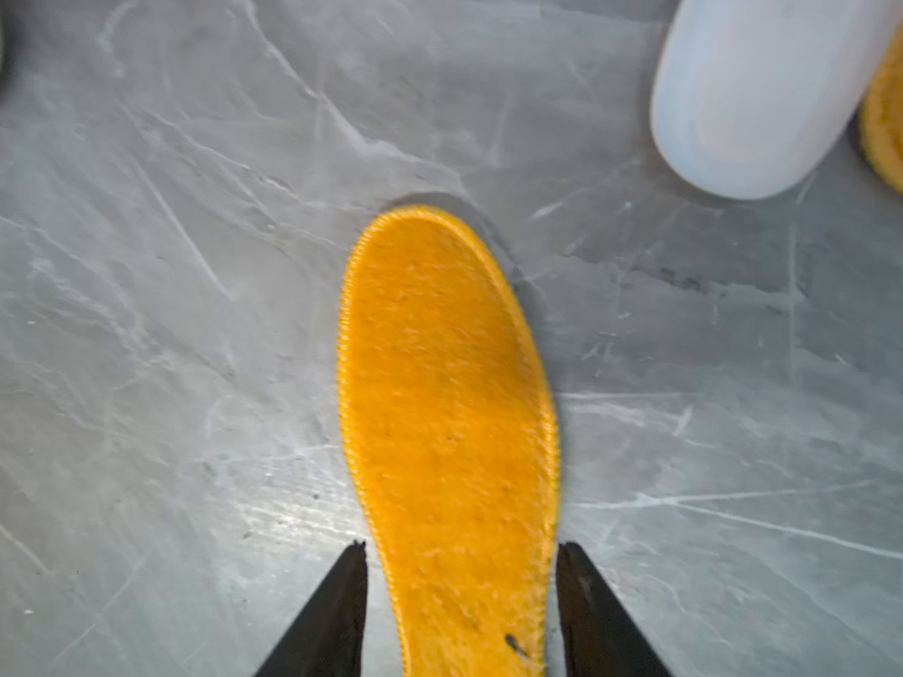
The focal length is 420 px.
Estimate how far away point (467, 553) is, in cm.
15.6
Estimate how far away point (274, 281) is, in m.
0.168
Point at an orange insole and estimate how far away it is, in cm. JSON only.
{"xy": [443, 392], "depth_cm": 15.6}
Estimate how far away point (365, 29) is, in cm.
15.8
